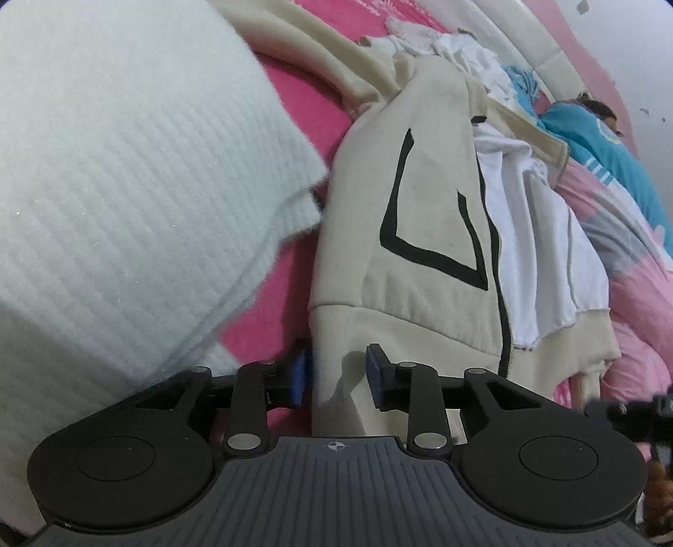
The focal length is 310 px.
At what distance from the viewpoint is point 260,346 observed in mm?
145

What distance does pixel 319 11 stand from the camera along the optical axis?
0.32 meters

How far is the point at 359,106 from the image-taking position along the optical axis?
250 millimetres

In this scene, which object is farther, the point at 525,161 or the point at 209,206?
the point at 525,161

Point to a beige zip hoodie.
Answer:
(425, 236)

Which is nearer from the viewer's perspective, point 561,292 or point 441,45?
point 561,292

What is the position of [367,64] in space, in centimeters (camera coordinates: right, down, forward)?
(2.8, -19.9, 24.7)

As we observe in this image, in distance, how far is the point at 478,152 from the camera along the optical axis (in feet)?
1.32

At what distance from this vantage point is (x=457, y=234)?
0.24 metres

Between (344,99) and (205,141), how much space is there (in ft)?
0.68

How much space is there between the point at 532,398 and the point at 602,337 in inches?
17.91

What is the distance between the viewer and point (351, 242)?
0.554ft

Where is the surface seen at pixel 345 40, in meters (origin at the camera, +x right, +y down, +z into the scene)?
(0.007, -0.226, 0.240)

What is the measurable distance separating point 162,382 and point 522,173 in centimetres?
53.9

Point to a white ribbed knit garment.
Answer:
[126,189]

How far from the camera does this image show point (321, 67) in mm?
226

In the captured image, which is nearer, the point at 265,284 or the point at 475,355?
the point at 265,284

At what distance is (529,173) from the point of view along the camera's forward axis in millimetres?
424

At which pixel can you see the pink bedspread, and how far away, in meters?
(290, 84), 0.215 meters

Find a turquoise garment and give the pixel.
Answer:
[606,156]

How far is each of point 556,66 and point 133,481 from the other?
1573 mm
